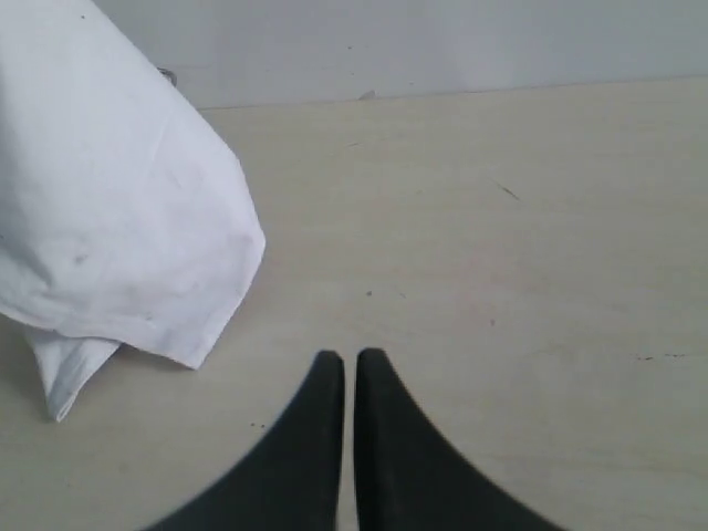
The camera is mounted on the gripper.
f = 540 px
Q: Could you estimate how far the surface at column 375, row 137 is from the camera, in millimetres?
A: 599 mm
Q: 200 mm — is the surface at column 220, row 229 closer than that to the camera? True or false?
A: false
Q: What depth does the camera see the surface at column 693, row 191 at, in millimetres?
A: 425 mm
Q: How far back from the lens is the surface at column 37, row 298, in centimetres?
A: 29.6 cm
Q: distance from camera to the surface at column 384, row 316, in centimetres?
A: 37.6 cm
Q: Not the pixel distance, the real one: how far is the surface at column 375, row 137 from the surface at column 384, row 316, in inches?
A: 10.9 in
